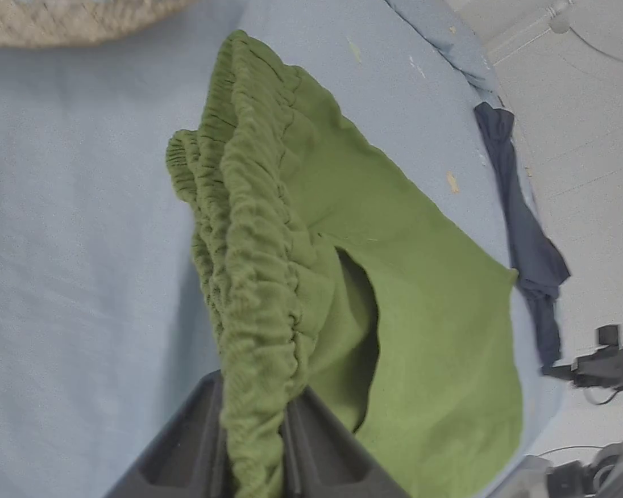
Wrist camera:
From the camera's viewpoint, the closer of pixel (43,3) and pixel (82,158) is pixel (43,3).
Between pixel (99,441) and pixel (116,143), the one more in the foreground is pixel (99,441).
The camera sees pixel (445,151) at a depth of 0.426 m.
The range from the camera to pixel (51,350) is 0.092 m.
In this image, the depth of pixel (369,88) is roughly 0.324 m.
